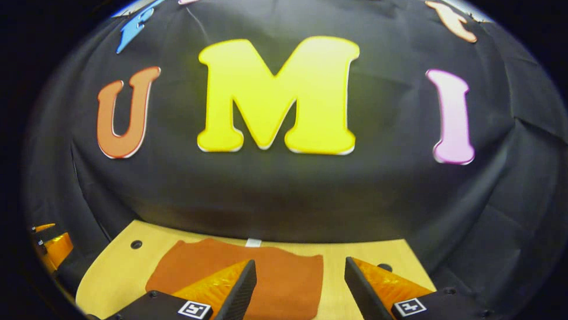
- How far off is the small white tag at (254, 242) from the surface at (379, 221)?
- 41.8 cm
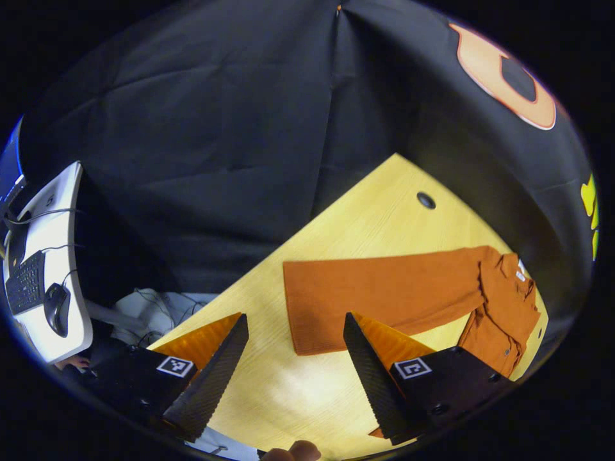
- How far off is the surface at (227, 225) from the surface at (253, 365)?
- 58.8 cm
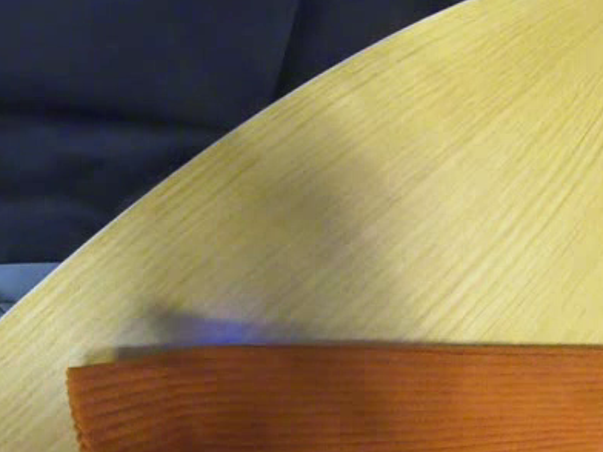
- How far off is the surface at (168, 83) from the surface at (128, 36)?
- 11.0 cm
